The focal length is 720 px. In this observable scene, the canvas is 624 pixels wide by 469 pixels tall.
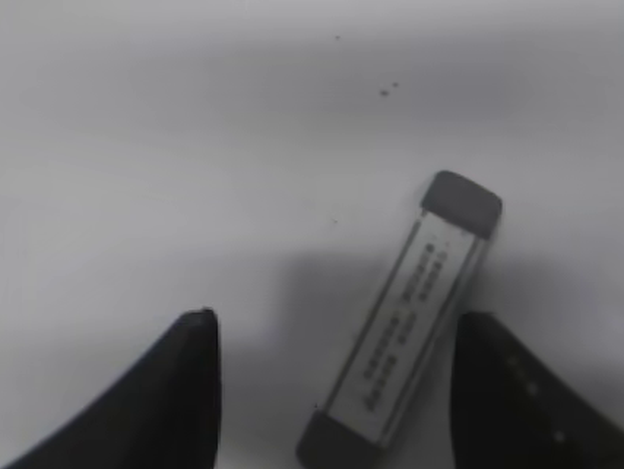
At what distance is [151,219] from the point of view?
16.3 cm

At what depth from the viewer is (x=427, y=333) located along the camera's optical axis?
0.143 meters

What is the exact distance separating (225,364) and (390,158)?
2.24 inches

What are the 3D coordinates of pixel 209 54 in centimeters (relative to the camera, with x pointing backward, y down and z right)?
(-16.4, -4.2, -2.4)

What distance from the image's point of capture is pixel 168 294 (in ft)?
0.528

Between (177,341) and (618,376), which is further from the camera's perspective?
(618,376)

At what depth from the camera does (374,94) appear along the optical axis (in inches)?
6.16

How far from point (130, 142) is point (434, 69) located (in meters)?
0.071

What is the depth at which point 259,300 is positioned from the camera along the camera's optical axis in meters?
0.157

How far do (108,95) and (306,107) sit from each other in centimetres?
4.7

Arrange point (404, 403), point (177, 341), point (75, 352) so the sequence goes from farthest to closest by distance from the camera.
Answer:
point (75, 352) > point (404, 403) > point (177, 341)

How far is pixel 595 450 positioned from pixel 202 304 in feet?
0.318

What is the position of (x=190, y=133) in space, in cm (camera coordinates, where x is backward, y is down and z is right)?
(-16.3, -2.3, -2.8)

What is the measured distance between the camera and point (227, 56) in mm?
163

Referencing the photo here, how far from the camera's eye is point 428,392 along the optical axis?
0.150 metres

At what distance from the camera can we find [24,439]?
0.164m

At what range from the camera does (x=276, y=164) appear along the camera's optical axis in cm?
15.9

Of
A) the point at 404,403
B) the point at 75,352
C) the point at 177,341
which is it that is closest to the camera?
the point at 177,341

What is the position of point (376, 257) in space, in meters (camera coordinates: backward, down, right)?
(-0.154, 0.005, 0.014)

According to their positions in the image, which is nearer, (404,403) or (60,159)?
(404,403)

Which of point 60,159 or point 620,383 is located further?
point 60,159

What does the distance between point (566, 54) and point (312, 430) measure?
0.094 meters

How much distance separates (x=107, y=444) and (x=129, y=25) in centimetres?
11.4
